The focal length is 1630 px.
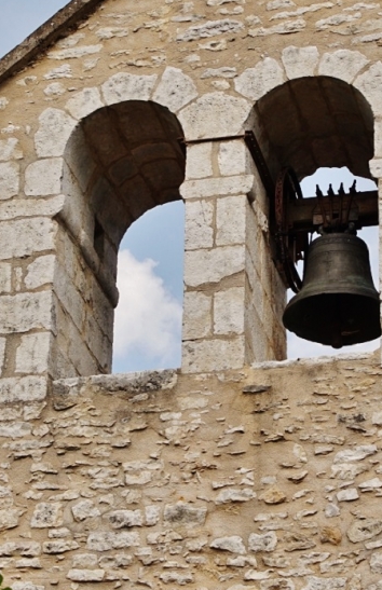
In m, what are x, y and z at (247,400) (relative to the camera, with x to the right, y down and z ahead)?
(0.23, 0.43, 6.64)

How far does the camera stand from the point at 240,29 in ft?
24.7

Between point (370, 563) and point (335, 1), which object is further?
point (335, 1)

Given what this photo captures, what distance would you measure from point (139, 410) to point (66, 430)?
0.32m

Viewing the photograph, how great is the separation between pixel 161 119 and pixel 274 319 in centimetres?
108

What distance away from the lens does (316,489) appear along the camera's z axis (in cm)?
639

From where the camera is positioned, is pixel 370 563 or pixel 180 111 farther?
pixel 180 111

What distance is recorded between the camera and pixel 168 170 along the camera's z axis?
26.0 feet

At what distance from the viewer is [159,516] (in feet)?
21.3

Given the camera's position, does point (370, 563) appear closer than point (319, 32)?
Yes

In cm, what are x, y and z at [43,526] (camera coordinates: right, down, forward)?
(-59, 94, 659)

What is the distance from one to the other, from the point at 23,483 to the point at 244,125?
1.88 m

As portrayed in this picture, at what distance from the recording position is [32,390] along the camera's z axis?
22.6 ft

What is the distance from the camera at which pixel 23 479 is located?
22.0ft

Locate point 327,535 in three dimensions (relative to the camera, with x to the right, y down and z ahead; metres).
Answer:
(0.53, 0.93, 6.29)

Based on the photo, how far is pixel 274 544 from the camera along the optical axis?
6.32m

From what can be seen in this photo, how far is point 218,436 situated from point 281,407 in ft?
0.92

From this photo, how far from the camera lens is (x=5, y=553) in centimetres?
655

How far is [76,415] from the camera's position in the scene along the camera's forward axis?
6798 mm

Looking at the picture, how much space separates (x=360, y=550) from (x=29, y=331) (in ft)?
5.83

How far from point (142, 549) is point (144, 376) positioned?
771mm
